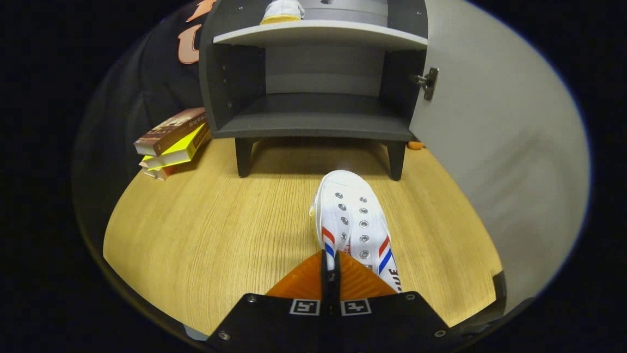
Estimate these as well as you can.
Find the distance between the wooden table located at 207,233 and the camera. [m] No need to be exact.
Its depth is about 0.25 m.
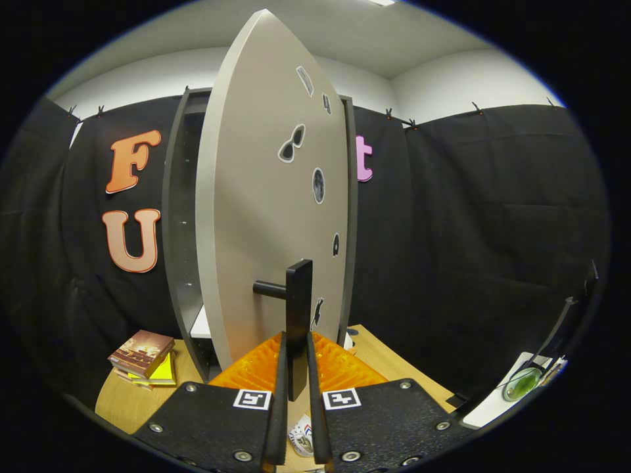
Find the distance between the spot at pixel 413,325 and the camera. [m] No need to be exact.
Its depth is about 1.15 m.
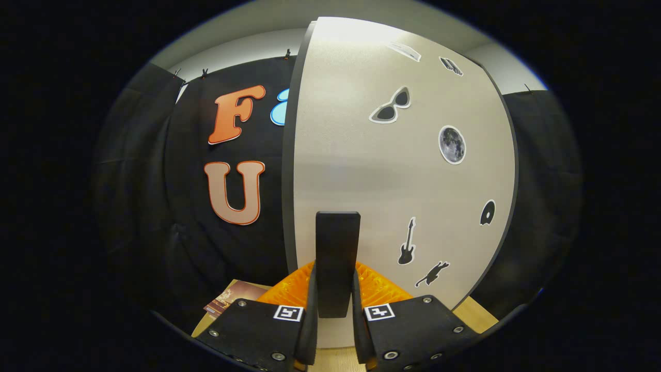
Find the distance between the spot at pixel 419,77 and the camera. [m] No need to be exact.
Its depth is about 0.14 m.
